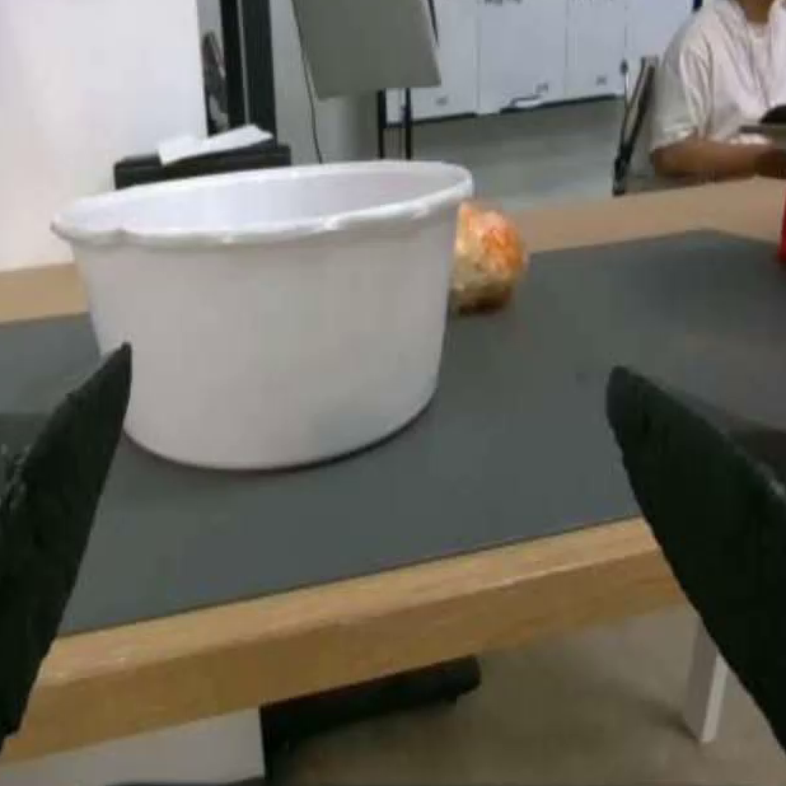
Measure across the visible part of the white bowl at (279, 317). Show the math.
Actual size ≈ 17.5 cm
Edges: (98, 338), (447, 299)
Apparent size = √((447 − 98)² + (338 − 299)²) = 351 px
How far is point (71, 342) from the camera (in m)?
0.490
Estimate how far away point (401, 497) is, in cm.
28.3
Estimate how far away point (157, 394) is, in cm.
28.6
